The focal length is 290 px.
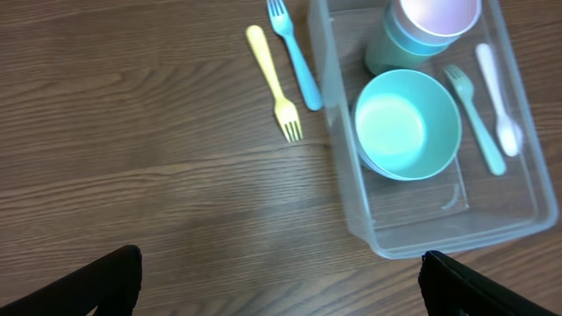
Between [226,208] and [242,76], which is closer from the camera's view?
[226,208]

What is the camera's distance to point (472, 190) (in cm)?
35.3

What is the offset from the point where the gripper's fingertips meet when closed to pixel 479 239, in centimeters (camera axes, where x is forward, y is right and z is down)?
(15.8, 17.9, 3.9)

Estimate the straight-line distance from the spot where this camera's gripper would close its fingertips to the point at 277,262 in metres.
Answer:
0.251

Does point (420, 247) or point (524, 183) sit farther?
point (524, 183)

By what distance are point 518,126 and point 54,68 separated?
1.717 feet

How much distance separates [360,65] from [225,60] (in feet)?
0.580

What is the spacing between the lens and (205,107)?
1.152ft

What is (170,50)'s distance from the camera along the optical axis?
35.9cm

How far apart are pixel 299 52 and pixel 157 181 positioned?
235 mm

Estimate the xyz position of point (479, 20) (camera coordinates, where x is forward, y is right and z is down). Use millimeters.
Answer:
(309, 217, -151)

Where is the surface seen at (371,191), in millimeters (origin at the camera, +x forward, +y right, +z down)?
(352, 111, 41)

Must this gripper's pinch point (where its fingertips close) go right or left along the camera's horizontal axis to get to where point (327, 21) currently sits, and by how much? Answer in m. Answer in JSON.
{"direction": "right", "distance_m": 0.045}

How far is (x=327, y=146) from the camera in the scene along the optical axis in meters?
0.356

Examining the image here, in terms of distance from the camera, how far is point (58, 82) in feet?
1.119

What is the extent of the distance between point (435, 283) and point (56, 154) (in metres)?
0.395

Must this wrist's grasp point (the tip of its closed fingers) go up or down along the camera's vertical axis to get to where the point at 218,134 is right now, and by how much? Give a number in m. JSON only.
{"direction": "up", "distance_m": 0.063}

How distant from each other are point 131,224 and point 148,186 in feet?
0.152

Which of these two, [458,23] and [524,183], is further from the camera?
[524,183]

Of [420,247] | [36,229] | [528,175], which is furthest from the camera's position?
[36,229]

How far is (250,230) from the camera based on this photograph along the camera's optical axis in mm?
334

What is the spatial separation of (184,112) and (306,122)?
0.151 metres

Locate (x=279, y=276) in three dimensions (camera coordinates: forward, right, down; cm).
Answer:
(32.8, -0.2, 13.6)

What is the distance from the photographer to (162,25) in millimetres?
363

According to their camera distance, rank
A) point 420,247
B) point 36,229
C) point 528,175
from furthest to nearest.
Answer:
1. point 36,229
2. point 528,175
3. point 420,247

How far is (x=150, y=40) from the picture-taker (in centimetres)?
35.9

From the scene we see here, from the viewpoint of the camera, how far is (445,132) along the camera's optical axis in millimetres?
320
